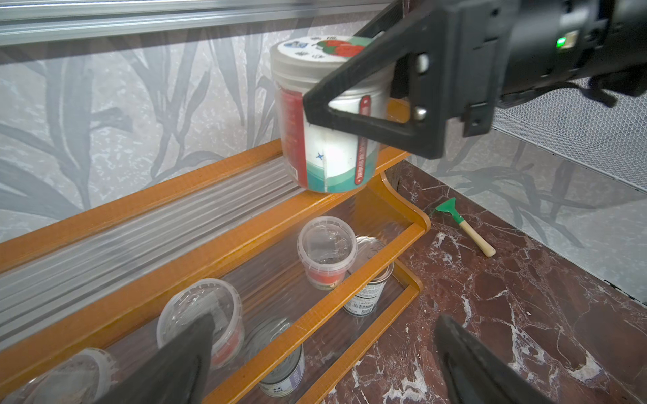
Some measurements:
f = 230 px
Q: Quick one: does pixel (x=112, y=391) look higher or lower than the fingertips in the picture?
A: Lower.
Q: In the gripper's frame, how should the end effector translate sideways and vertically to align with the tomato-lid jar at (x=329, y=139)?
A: Right: 0.2 in / up: 2.0 in.
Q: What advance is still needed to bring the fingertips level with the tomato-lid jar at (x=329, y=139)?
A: 3.8 in.
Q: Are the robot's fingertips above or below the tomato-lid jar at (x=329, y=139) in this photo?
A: Below.
